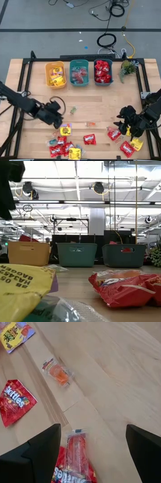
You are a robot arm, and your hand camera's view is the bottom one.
**Question:** Side offset from my fingertips to the yellow packet at (14, 332)? Use millimetres. Format: JSON Count right as positive.
**Answer:** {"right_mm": -165}

**Question:** Quick one: gripper-relative move to the red packet at (74, 460), all three components? Use millimetres. Format: JSON Use signs: + is right and down and forward.
**Answer:** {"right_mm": -18, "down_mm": 83, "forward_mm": 57}

**Question:** Would moving the gripper 120 millimeters in its pointing direction leave it still before the yellow packet at (14, 332)? Format: JSON
**Answer:** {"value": true}

**Question:** In the wrist image, what vertical offset does the yellow packet at (14, 332) have from the end effector's pointing axis? Use millimetres. Format: JSON Use signs: + is down.
**Answer:** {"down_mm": -92}

